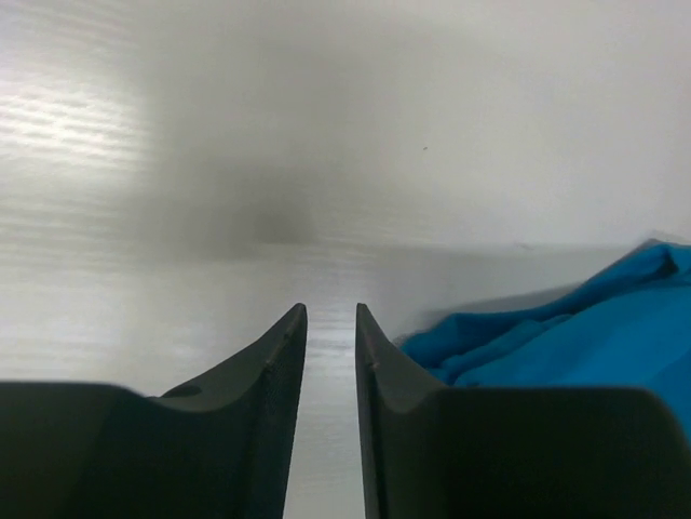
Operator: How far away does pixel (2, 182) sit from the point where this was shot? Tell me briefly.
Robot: Around 5.1 inches.
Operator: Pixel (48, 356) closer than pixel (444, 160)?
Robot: Yes.
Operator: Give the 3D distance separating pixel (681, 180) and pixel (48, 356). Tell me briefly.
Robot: Looks like 12.5 inches.
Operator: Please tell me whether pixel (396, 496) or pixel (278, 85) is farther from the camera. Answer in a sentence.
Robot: The farther one is pixel (278, 85).
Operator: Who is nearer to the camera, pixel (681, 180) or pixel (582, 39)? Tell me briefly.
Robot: Pixel (582, 39), I think.
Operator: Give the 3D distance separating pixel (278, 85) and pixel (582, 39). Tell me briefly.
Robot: Roughly 5.4 inches.
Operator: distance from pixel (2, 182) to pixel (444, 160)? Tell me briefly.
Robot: Roughly 6.2 inches in a straight line.
